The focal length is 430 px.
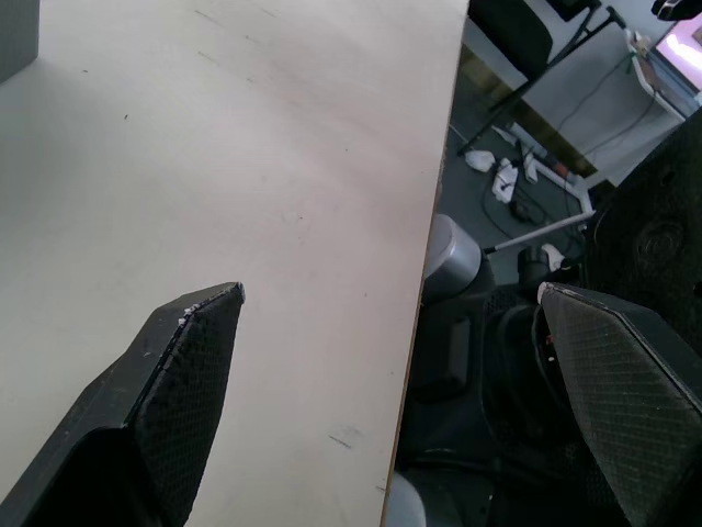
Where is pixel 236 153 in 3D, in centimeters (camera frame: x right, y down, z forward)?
(-4.4, -4.1, 16.4)

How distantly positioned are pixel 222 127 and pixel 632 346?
15.1 cm

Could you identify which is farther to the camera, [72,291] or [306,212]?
[306,212]

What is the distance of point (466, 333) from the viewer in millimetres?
306

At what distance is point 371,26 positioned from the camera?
0.911 ft

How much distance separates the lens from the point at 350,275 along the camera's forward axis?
16.8cm

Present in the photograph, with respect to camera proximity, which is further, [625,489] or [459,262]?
[459,262]

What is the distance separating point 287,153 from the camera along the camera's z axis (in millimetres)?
179

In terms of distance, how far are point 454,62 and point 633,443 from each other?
31.9 cm

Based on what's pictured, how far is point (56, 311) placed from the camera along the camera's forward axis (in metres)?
0.108

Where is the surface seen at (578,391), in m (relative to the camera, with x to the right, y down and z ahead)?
(0.045, 0.026, 0.085)

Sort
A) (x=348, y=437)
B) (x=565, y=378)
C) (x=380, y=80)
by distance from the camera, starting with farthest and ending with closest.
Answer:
(x=380, y=80) → (x=348, y=437) → (x=565, y=378)

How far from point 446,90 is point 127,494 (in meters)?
0.297

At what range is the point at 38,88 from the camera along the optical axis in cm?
13.5

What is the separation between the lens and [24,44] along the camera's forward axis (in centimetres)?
13.4

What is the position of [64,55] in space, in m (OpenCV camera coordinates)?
(-0.098, -0.070, 0.145)

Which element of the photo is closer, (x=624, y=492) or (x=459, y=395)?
(x=624, y=492)

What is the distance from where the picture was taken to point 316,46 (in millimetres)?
231

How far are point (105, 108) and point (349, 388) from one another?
0.408 feet

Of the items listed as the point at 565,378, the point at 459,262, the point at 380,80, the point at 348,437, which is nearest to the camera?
the point at 565,378

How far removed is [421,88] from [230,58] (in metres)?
0.133

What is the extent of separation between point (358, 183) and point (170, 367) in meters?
0.144

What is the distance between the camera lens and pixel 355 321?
159 millimetres
